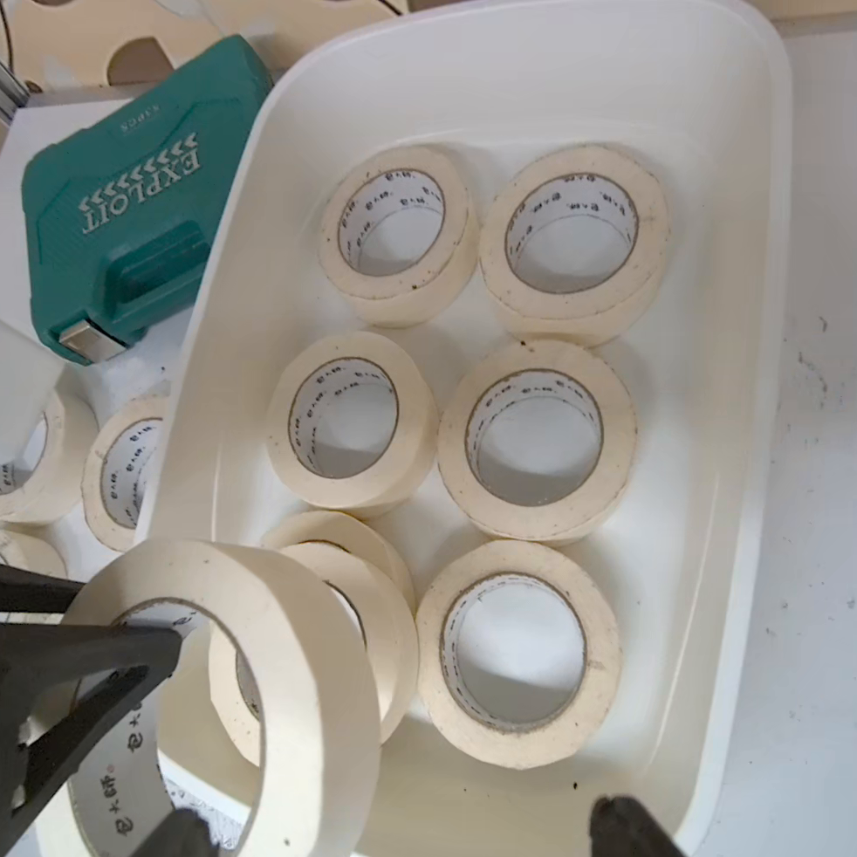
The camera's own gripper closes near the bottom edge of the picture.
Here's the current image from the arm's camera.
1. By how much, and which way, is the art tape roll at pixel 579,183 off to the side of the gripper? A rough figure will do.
It comes to 123 mm to the right.
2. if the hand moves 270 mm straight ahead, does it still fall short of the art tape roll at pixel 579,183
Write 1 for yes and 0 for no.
1
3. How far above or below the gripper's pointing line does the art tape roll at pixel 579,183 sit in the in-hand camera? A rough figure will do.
Looks like 95 mm up.
